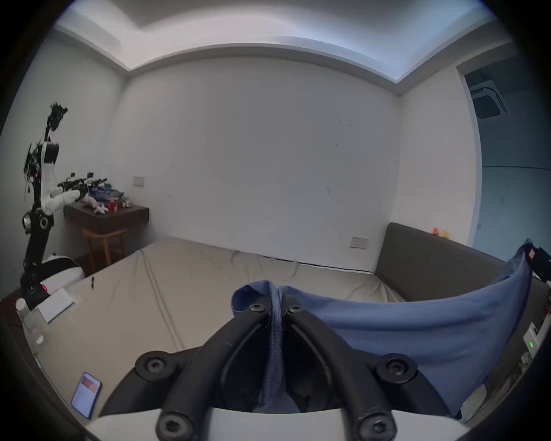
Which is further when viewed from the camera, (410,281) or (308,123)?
(308,123)

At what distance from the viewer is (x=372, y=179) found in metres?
1.307

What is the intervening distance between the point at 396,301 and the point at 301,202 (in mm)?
1062

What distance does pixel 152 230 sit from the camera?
55.10 inches

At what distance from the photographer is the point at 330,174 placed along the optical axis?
1.308 metres

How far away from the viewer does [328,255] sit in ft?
4.634

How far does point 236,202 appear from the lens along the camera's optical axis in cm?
134.6

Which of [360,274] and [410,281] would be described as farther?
[360,274]

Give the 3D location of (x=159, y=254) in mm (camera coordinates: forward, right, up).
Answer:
(1022, -842, -243)

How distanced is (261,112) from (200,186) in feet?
2.691

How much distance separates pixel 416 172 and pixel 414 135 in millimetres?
363

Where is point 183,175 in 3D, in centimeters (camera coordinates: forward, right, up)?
(131.0, -81.3, 39.6)

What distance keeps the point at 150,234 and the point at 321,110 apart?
1.982 meters

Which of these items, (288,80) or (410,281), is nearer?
(410,281)

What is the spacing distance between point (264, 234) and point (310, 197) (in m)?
0.482

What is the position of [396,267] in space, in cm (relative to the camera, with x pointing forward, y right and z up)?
(109.5, 96.9, -37.6)

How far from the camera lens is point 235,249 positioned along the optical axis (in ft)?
4.620

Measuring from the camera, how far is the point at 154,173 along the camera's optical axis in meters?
1.306

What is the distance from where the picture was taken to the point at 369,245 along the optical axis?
139.7cm

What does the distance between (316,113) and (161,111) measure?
4.881 ft

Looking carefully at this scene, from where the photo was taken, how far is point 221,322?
595mm
